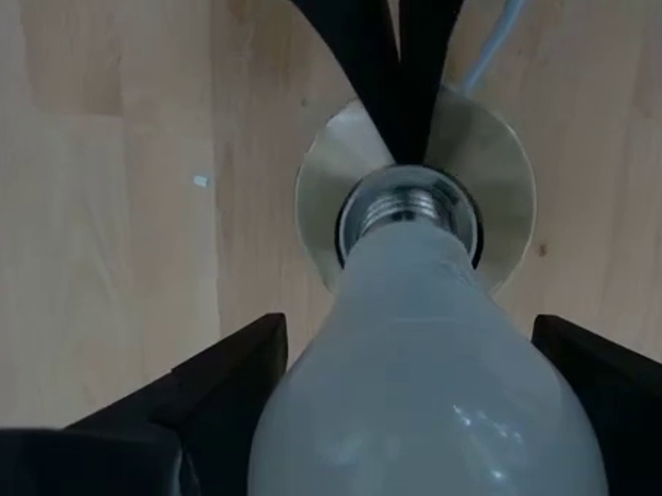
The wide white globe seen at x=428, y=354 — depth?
2.8 in
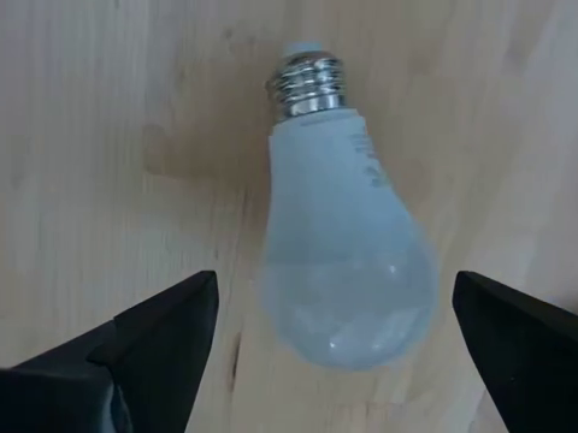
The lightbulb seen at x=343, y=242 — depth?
4.2 in
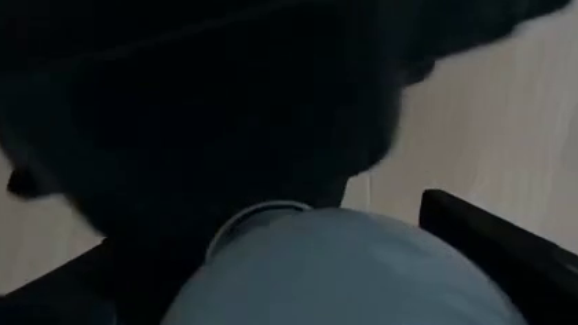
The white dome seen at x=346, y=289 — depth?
2.4 in
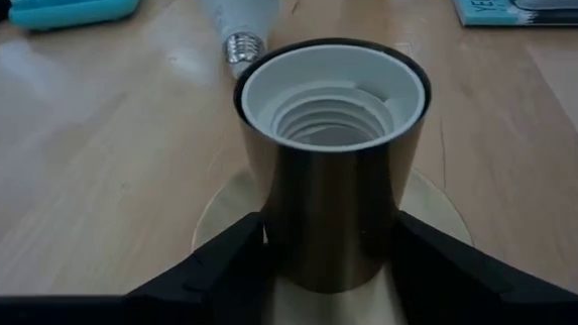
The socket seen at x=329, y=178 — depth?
2.6 in
